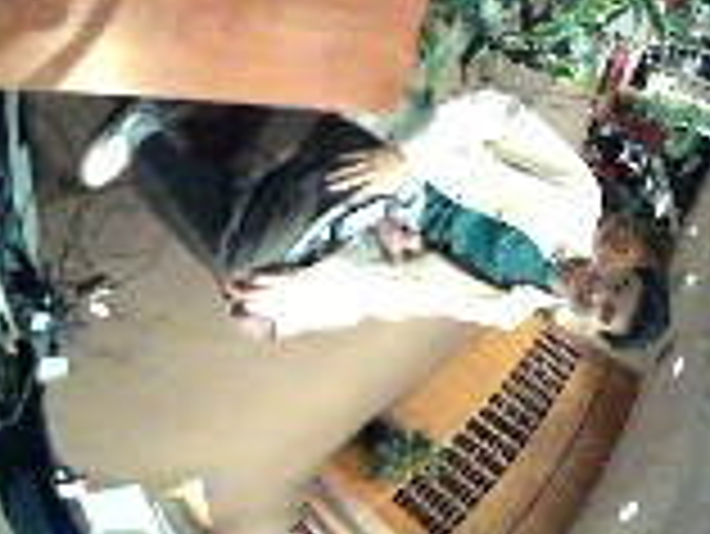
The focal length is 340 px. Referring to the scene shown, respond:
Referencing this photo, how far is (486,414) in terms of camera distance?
4.594m

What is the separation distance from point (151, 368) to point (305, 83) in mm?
1635

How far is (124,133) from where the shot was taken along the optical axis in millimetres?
762

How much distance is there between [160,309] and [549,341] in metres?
5.575

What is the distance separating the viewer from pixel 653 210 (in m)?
4.596

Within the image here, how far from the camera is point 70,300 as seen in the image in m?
0.742

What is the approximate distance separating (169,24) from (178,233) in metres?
0.563

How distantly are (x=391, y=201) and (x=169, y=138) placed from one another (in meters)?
0.585

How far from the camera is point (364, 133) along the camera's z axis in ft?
2.272

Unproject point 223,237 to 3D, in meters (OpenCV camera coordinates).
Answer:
(-0.253, -0.047, 0.640)

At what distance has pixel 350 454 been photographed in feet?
13.609

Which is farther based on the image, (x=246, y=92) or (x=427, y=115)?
(x=427, y=115)

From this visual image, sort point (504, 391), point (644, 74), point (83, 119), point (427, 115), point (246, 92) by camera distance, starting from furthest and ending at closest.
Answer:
point (504, 391) → point (644, 74) → point (83, 119) → point (427, 115) → point (246, 92)

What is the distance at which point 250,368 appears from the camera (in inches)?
78.36

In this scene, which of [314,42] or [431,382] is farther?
[431,382]

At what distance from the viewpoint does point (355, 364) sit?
2933 mm

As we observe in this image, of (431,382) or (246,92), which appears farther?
(431,382)

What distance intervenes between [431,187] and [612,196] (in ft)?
19.849

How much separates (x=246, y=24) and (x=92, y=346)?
58.44 inches

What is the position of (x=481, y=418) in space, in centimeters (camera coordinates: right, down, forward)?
(166.8, 215.4, 455.2)

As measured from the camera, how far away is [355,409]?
3678 millimetres

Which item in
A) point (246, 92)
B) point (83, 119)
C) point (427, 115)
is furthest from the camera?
point (83, 119)

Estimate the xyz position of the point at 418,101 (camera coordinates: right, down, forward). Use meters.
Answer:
(0.146, -0.362, 0.689)
